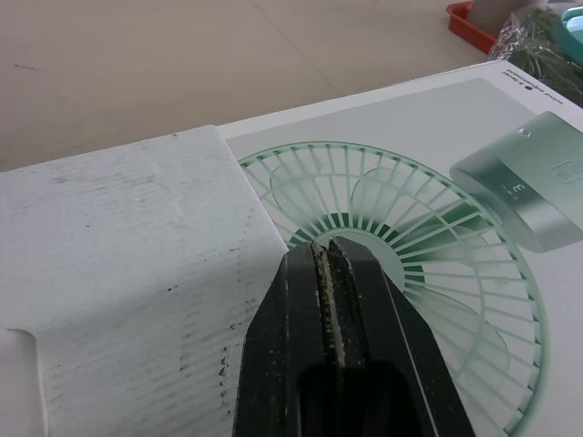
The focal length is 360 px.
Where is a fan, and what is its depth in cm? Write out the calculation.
Location: (448, 255)
Opposite edges: (302, 143), (543, 384)
Size in the image = √((543 − 302)² + (384 − 143)²) = 341 px
Physical size ≈ 10.3 cm
Distance = focal length × physical size ÷ size in the image = 360 × 10.3 ÷ 341 = 10.9 cm
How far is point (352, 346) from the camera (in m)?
0.061
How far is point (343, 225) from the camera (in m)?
0.121
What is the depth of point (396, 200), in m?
0.124
